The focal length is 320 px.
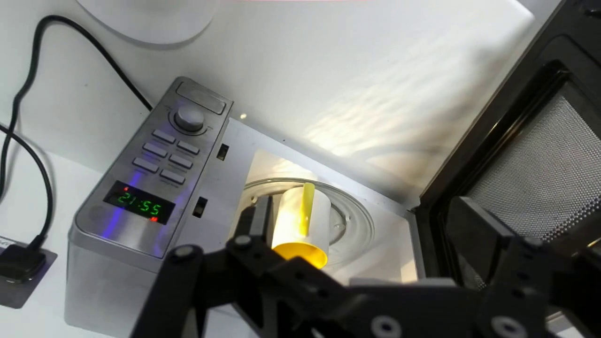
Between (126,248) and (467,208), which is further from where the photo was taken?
(126,248)

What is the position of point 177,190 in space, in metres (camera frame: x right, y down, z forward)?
(-0.116, 0.022, 0.315)

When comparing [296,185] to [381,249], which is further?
[381,249]

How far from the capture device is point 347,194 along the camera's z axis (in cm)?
48.9

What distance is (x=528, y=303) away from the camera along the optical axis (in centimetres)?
7.8

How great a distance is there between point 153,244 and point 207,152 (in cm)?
12.1

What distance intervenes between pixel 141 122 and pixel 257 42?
23.9cm

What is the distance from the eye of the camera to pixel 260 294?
9.8 cm

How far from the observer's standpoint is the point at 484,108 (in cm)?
40.0

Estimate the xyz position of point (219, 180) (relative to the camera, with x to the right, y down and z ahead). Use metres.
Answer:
(-0.090, 0.014, 0.383)

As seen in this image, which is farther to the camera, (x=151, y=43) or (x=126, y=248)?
(x=151, y=43)

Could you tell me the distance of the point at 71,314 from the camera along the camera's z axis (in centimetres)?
39.9

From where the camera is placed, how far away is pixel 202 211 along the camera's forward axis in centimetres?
34.9

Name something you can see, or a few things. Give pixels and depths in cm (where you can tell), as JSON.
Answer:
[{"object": "control panel", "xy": [150, 180], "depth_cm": 30.6}, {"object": "white-and-yellow mug", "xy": [293, 227], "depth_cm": 43.5}, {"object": "knob", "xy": [189, 118], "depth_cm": 36.3}, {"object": "glass turntable", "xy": [354, 220]}, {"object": "display", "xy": [139, 203], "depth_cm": 29.0}]

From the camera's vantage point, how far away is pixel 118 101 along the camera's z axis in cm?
47.7

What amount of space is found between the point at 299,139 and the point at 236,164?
0.391 feet

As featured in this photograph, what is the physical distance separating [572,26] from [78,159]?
0.713 metres

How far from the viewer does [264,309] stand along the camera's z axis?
3.87 inches
